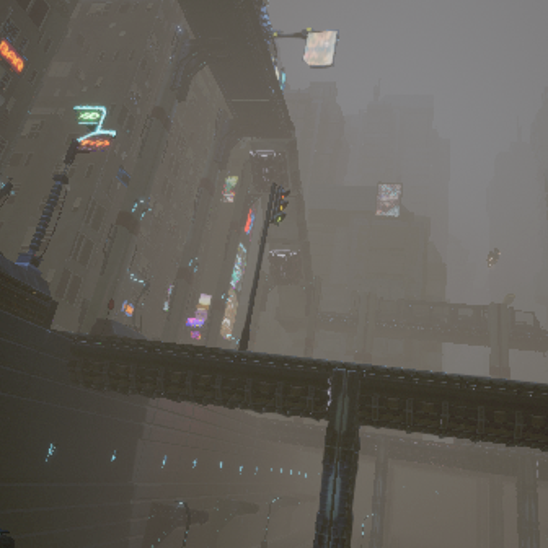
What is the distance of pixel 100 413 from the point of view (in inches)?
1119

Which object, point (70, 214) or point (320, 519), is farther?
point (70, 214)

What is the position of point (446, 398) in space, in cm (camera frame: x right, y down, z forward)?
(678, 476, 2069)

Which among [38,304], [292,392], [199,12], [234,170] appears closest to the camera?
[292,392]

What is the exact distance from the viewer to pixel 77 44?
160ft

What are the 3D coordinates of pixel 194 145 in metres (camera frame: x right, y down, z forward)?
(-9.27, -15.45, 61.30)

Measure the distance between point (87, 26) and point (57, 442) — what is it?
40.3m

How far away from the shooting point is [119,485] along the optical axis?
101ft

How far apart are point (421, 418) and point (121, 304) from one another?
3500 cm

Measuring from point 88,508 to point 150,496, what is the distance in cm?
689

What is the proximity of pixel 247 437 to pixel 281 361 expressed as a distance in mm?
32018

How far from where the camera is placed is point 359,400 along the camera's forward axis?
2140 cm

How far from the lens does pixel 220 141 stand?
1980 inches

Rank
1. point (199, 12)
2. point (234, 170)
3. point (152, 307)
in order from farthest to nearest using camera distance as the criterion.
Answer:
point (234, 170) → point (152, 307) → point (199, 12)

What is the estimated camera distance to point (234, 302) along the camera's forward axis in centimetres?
7576

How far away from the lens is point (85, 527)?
91.9 ft

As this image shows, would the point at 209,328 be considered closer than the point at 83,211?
No

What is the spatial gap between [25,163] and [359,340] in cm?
4405

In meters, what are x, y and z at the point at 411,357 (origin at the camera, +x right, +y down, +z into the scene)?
(21.17, 12.36, 80.15)

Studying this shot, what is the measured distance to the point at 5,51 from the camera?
3155cm

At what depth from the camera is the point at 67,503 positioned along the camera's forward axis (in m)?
26.4

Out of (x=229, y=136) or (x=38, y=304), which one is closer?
(x=38, y=304)

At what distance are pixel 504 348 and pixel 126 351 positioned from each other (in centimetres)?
5288
